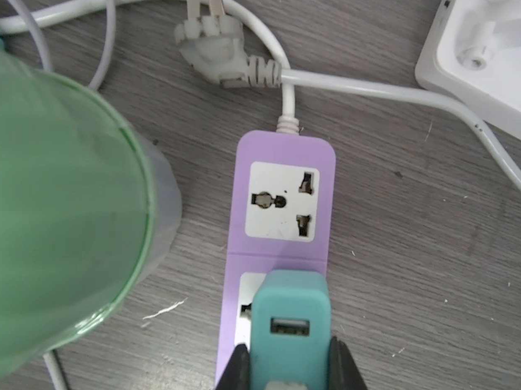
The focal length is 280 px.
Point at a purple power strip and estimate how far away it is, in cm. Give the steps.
Location: (254, 254)
Opposite edges: (226, 255), (327, 265)
Span in the image = sqrt((327 - 226)^2 + (265 - 255)^2) = 101 px
True span: about 4.6 cm
Distance = focal length * true span / span in the image = 280 * 4.6 / 101 = 12.8 cm
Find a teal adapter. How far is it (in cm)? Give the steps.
Location: (290, 307)
Opposite edges: (250, 347), (328, 350)
Span in the image = sqrt((328 - 250)^2 + (350 - 347)^2) = 78 px
True span: about 2.4 cm
Distance = focal length * true span / span in the image = 280 * 2.4 / 78 = 8.6 cm
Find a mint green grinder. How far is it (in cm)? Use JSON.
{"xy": [4, 193], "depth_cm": 5.0}
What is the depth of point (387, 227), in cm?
17.0
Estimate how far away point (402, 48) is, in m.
0.173
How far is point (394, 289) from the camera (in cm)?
17.0
